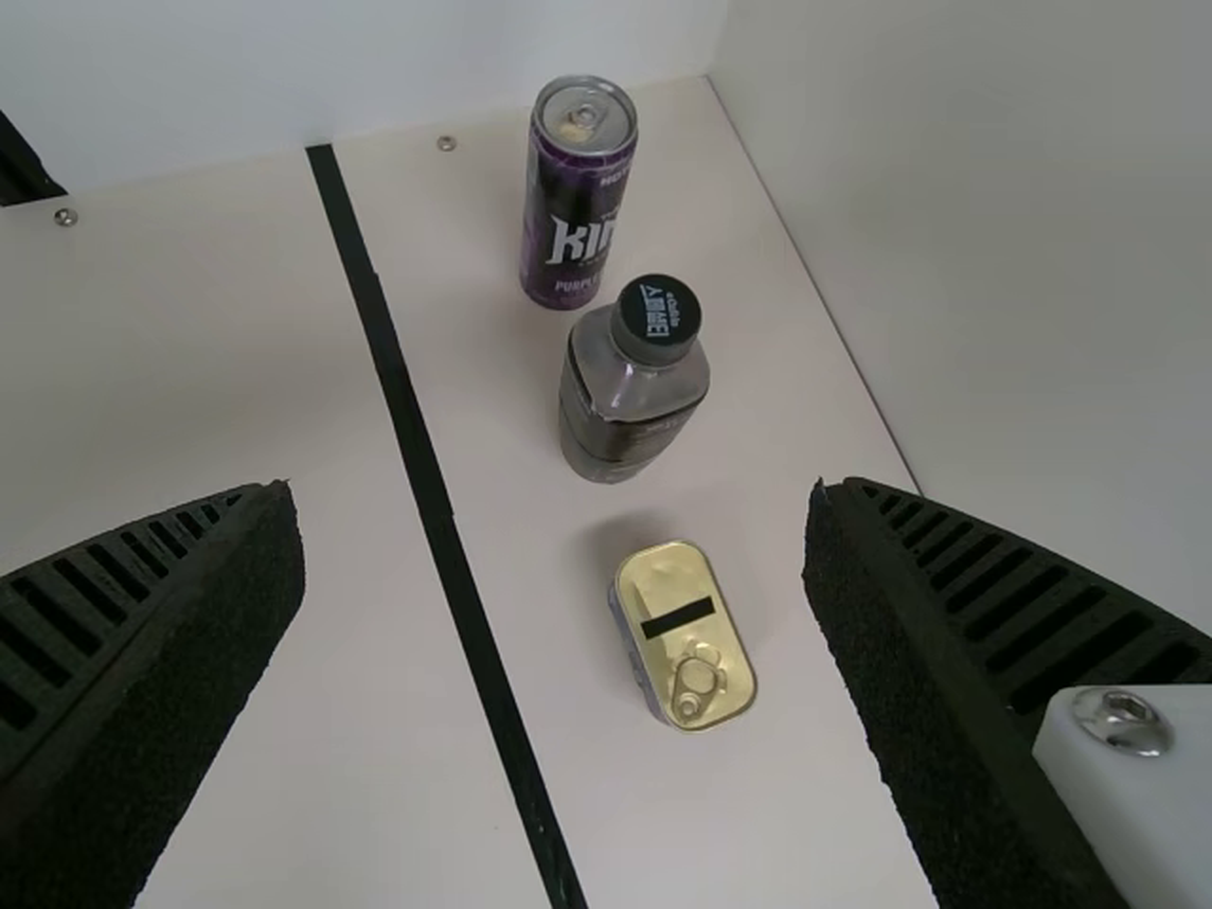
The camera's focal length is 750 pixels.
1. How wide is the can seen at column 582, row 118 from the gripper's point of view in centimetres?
Around 5.3 cm.
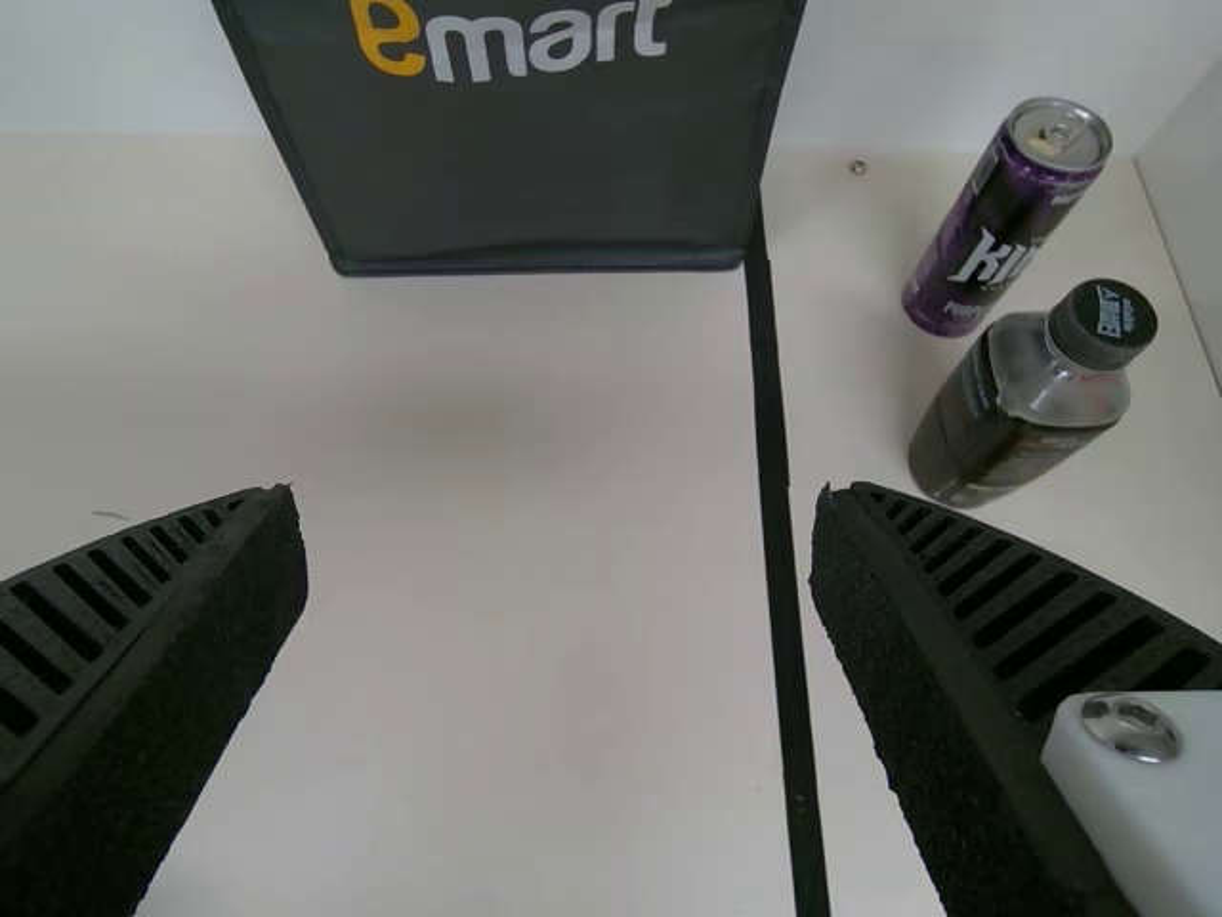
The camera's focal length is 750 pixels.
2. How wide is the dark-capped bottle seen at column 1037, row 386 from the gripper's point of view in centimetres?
Around 7.6 cm.
